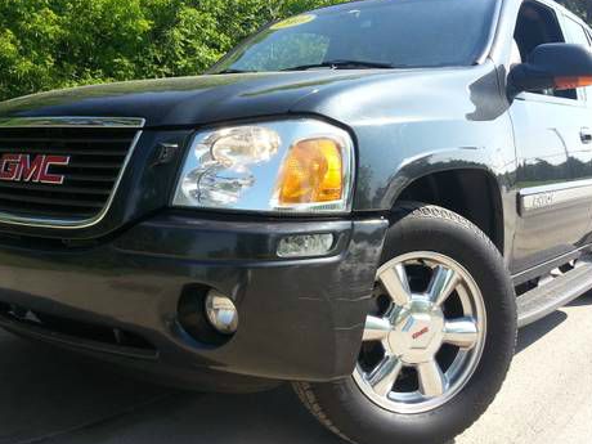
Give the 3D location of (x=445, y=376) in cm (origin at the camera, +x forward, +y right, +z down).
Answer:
(243, 55, 56)

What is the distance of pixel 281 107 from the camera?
76.6 inches

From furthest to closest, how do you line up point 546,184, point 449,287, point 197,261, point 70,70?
1. point 70,70
2. point 546,184
3. point 449,287
4. point 197,261

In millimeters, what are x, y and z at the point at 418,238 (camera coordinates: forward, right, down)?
(2204, 409, 55)

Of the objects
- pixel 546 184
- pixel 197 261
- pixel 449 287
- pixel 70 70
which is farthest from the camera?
pixel 70 70

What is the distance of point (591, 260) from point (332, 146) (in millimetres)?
2795

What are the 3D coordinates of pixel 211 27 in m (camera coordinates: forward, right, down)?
(13.45, -1.72, -3.97)

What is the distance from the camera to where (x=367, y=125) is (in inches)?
80.3

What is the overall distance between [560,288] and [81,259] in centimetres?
238

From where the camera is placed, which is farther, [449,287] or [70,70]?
[70,70]

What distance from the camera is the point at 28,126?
227 centimetres

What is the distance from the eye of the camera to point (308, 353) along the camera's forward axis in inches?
73.8

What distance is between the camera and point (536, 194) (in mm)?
2897

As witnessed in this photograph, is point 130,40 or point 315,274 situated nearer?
point 315,274

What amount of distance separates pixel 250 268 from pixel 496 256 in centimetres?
107

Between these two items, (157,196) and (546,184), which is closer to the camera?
(157,196)

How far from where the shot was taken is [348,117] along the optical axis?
2.00 m

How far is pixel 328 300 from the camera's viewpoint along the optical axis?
1865mm

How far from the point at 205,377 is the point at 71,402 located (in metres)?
1.00

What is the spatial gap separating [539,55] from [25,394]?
8.35ft

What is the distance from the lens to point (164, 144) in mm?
1944

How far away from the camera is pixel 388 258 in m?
2.14

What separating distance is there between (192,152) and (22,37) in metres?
10.6
